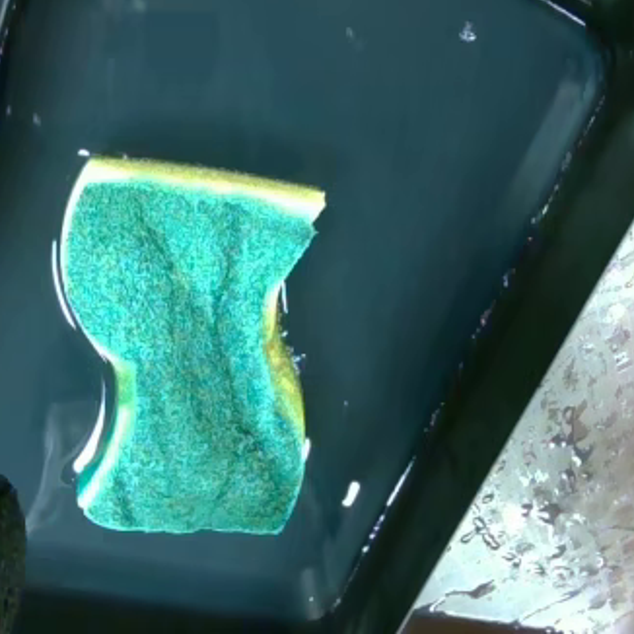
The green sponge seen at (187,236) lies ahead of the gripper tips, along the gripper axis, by 8.6 cm.
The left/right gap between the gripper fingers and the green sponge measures 3.9 cm left.
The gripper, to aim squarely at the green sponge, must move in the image up.
